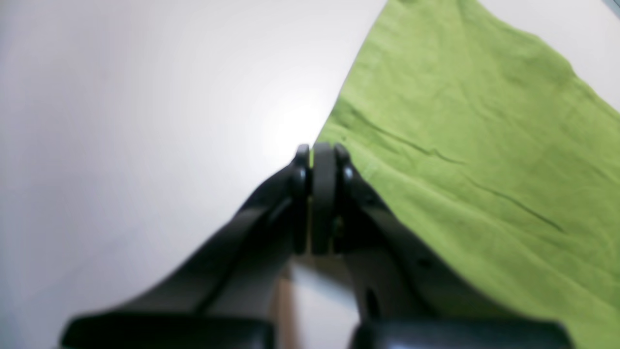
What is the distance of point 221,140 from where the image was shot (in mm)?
168

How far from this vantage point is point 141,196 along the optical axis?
151 mm

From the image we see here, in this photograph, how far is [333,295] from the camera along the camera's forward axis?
16.2cm

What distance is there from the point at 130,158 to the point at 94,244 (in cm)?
5.0

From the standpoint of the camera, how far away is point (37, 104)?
0.145 meters

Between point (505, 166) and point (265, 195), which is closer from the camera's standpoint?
point (265, 195)

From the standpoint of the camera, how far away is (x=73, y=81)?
0.152 metres

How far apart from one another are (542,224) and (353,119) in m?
0.164

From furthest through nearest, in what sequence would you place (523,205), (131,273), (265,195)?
(523,205), (131,273), (265,195)

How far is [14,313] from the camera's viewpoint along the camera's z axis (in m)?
0.128

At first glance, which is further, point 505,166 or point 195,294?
point 505,166

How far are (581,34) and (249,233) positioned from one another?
1.199ft

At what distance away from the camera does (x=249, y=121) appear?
0.174m

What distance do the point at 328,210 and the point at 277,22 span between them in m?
0.160

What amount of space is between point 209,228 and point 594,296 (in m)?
0.278

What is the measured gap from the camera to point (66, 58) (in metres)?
0.152

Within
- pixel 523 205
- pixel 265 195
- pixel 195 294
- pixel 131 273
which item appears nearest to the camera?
pixel 195 294

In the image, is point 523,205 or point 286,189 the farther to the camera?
point 523,205

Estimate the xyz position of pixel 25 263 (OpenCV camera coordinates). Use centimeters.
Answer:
(-15.0, 4.5, 13.3)

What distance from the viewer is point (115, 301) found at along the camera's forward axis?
139 mm

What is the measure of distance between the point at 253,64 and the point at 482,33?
19.0 centimetres

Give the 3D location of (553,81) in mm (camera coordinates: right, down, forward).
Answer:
(208, -83, 226)

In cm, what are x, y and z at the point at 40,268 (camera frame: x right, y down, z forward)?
(-14.3, 4.7, 13.4)
